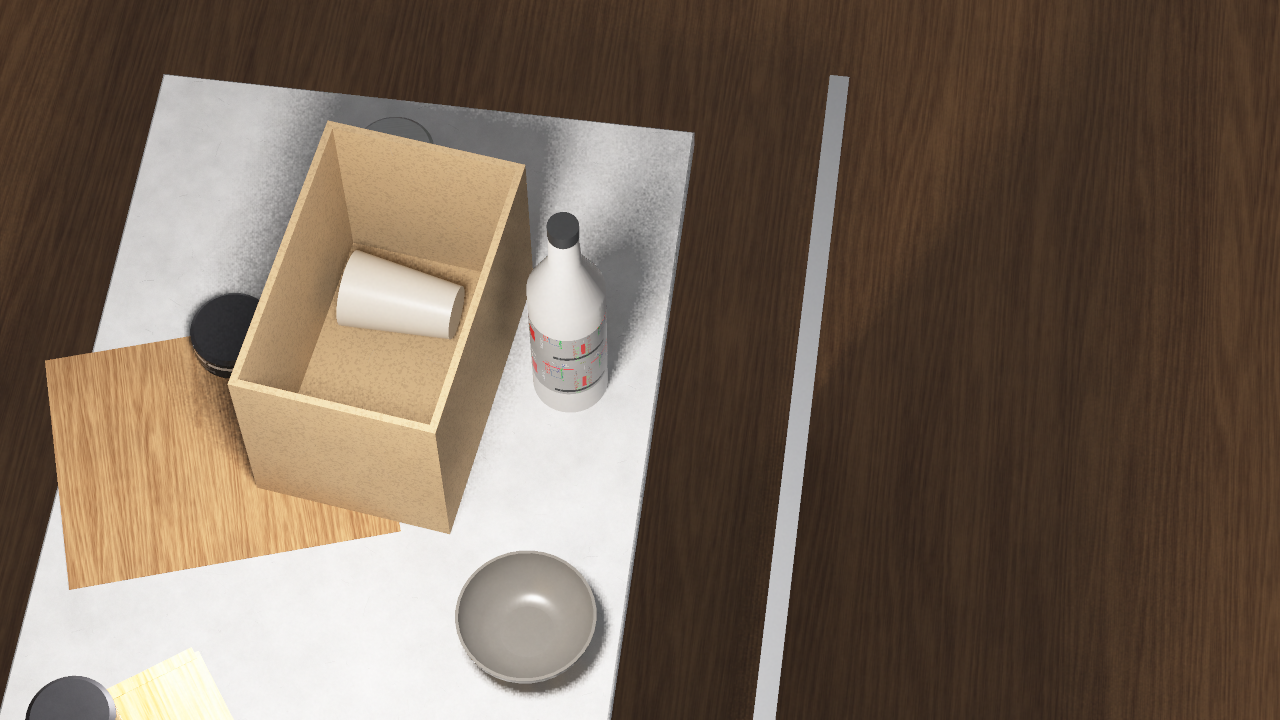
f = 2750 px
quick q: the bottle at 567,322 under 4 m from the cam? (yes/no)
yes
Between the can at 222,331 and the point at 730,283, which is at greater depth? Use a full sentence.
Of the can at 222,331 and the point at 730,283, the camera is farther from the point at 730,283.
What distance separates the bowl at 525,616 from the camera (meters)? Use a full sentence.
The estimated depth of the bowl at 525,616 from the camera is 2.66 m.
distance from camera to the cup at 397,299 (meters)? Tell me briefly.
The cup at 397,299 sits 2.75 m from the camera.
how far away is the point at 75,701 from the camera in this shot
Report lengths in meters. Use a full sentence.
The point at 75,701 has a depth from the camera of 2.01 m.
dist the point at 478,253 to the point at 75,701 (meters)? Use a full sentence.
The distance of the point at 478,253 from the point at 75,701 is about 0.92 m.
Depth reading at the point at 559,643 (meters)? Use a full sentence.
Seen from the camera, the point at 559,643 lies at a depth of 2.65 m.
From the cup at 397,299, how far is the bowl at 525,616 (meters)? Use a full sentence.
Taking depth into account, the cup at 397,299 and the bowl at 525,616 are 0.35 m apart.
